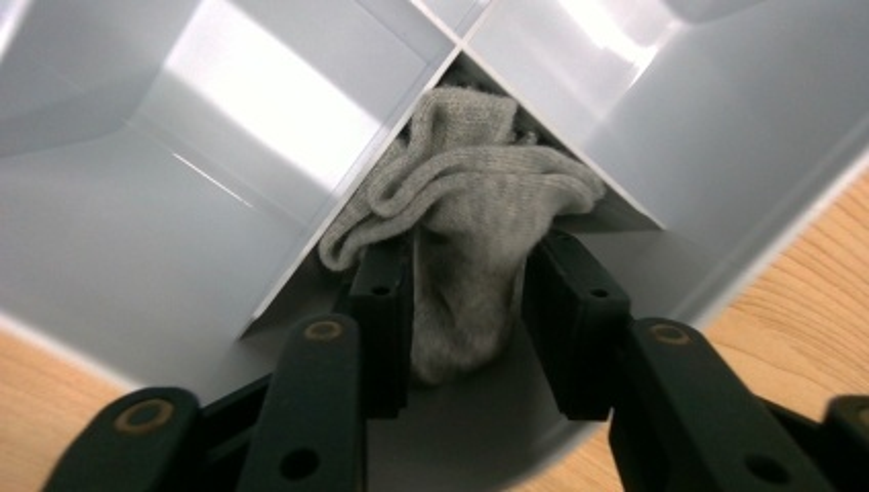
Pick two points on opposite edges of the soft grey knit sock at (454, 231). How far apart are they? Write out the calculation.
True span ≈ 3.6 cm
Opposite edges: (372, 172), (514, 275)
Span in pixels = √((514 - 372)² + (275 - 172)²) = 175 px
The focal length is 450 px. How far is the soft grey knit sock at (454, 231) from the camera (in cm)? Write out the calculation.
Depth = focal length · true span / span in pixels = 450 · 3.6 / 175 = 9.3 cm
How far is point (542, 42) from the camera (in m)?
0.14
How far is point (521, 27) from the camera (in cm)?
13.3
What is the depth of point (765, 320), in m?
0.18
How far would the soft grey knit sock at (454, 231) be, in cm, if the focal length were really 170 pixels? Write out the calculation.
Depth = focal length · true span / span in pixels = 170 · 3.6 / 175 = 3.5 cm
